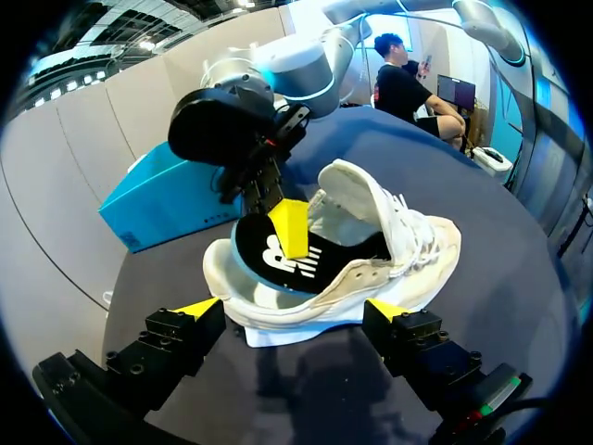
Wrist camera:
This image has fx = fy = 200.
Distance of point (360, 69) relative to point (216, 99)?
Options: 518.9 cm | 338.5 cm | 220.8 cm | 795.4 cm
220.8 cm
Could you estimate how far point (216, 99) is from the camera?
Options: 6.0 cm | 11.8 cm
11.8 cm
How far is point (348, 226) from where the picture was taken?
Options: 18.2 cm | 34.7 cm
18.2 cm
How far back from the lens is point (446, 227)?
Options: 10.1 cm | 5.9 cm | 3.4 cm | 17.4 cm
17.4 cm
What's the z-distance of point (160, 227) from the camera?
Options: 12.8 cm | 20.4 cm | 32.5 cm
32.5 cm
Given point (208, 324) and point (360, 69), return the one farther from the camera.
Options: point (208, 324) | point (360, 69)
point (360, 69)
